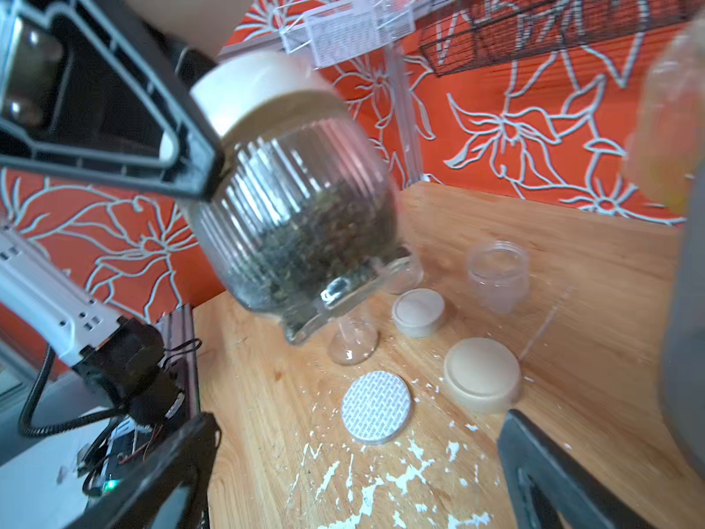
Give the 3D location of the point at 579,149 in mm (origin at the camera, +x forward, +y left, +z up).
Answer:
(527, -416, 196)

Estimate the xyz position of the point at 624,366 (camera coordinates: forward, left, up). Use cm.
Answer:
(30.8, -28.8, -10.1)

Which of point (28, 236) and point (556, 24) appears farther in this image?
point (28, 236)

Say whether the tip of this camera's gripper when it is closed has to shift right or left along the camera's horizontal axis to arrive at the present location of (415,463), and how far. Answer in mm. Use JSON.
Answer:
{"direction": "right", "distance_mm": 61}

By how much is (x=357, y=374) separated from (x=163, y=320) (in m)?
0.538

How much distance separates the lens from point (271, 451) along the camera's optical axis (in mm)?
359

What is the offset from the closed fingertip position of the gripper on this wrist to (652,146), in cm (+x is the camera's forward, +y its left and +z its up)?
(9.8, -20.0, 12.3)

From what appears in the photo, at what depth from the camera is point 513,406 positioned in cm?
31.4

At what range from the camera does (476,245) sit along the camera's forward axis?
56.0 cm

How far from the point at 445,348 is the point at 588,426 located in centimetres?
16.0

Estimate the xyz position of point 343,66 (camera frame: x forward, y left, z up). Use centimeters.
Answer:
(74.8, 2.1, 47.3)

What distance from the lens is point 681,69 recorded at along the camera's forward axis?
0.155 m

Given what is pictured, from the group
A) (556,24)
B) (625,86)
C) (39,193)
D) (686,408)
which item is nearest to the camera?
(686,408)

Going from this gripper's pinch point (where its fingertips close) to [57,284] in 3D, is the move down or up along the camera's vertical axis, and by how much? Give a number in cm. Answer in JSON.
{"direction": "up", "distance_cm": 2.6}

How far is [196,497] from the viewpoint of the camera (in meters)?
0.085

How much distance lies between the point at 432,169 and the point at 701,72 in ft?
2.519

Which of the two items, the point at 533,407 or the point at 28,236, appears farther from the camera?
the point at 28,236

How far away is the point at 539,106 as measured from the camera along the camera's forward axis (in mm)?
553

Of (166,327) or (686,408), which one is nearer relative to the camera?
(686,408)

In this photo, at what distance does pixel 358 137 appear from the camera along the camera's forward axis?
129 millimetres

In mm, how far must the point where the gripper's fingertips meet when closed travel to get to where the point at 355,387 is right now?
303

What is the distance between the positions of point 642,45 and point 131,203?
3.016ft

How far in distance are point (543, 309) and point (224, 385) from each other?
480mm

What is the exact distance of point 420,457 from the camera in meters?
0.303

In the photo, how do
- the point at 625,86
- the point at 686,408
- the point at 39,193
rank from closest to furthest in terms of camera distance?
the point at 686,408 < the point at 625,86 < the point at 39,193

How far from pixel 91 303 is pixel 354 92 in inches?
27.82

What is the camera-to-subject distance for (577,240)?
18.97 inches
